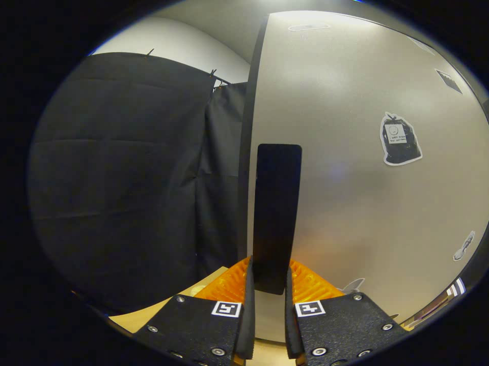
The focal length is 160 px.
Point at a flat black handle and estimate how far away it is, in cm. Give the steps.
Position in the image: (275, 214)
Edge pixels: (254, 218), (295, 220)
Size in the image = √((295 - 254)² + (220 - 218)²) = 41 px
Physical size ≈ 3.1 cm
Distance = focal length · physical size / size in the image = 160 · 3.1 / 41 = 12.1 cm
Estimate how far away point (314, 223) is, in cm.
14.4
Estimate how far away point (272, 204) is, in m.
0.117
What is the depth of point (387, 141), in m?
0.111
